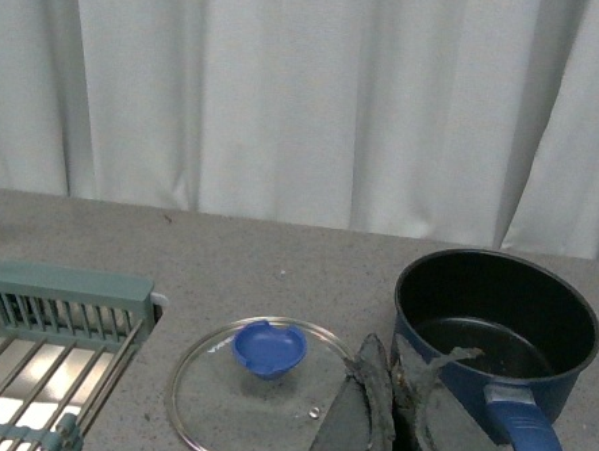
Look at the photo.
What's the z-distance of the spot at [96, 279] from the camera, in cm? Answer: Roughly 59.8 centimetres.
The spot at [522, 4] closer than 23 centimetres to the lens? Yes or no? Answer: no
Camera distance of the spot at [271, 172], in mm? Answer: Somewhere near 686 millimetres.
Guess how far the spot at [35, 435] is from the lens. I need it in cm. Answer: 48.6 centimetres, roughly.
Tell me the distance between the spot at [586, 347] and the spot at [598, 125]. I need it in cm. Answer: About 27.1 centimetres.
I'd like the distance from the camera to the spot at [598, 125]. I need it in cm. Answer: The depth is 57.1 centimetres.
